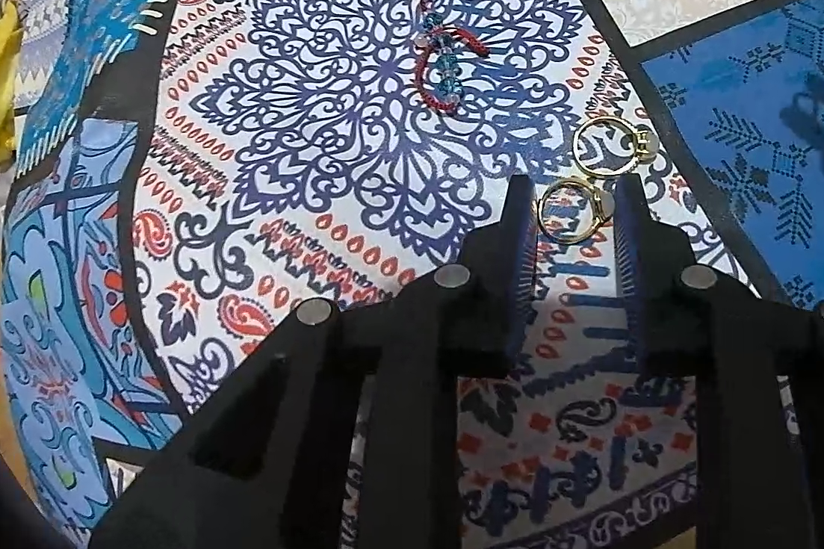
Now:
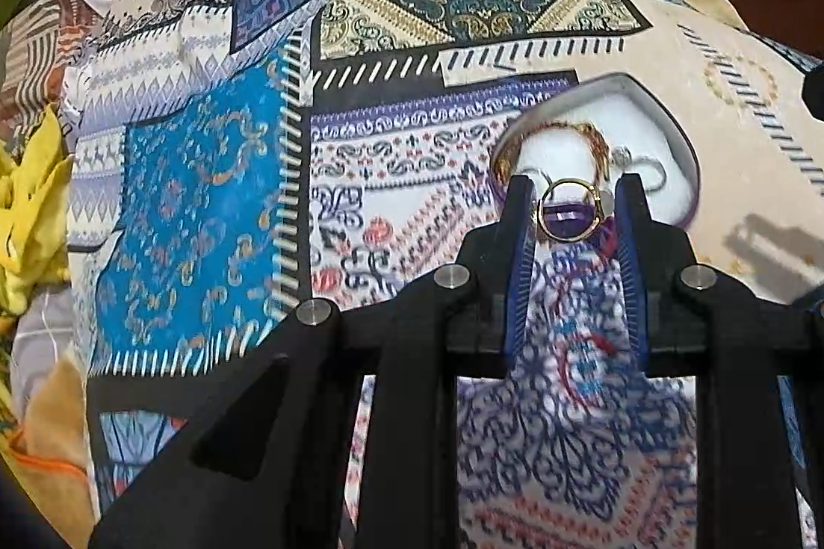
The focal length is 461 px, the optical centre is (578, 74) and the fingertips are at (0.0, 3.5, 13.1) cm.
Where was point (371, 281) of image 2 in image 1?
out of view
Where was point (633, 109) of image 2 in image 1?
out of view
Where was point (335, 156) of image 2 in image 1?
out of view
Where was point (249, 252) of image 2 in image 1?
out of view
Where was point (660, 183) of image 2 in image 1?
out of view
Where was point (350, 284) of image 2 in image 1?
out of view
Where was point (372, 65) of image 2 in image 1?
out of view
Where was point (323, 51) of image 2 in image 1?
out of view
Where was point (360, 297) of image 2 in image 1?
[222, 10]
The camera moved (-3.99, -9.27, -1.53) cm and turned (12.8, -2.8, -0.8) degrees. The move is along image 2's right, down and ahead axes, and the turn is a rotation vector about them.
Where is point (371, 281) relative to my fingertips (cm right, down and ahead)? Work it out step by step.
Same point in image 1: out of view, so can't triangulate
Depth by eye ≈ 17.8 cm
Right of the camera ≈ -9.3 cm
Down from the camera ≈ 9.4 cm
From the fingertips = (right, down, depth) − fingertips = (-9.3, 9.4, 17.8) − (0.0, 3.5, 13.1) = (-9.3, 5.9, 4.7) cm
Between the fingers? no
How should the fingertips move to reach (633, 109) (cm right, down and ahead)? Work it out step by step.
Same point in image 1: out of view, so can't triangulate
Depth by eye ≈ 25.2 cm
Right of the camera = (x − centre x) × depth ÷ focal length = (633 − 578) × 25.2 ÷ 461 = 3.0 cm
Down from the camera = (y − centre y) × depth ÷ focal length = (109 − 74) × 25.2 ÷ 461 = 1.9 cm
From the fingertips = (right, down, depth) − fingertips = (3.0, 1.9, 25.2) − (0.0, 3.5, 13.1) = (3.0, -1.6, 12.1) cm
Between the fingers? no
